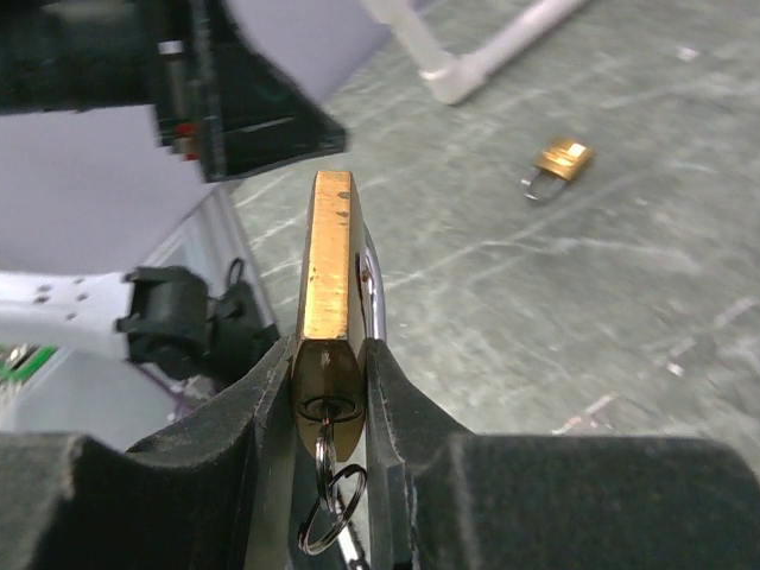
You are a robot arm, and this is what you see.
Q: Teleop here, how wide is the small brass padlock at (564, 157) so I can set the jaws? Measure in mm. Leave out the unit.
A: 33
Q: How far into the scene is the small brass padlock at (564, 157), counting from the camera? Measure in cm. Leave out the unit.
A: 41.8
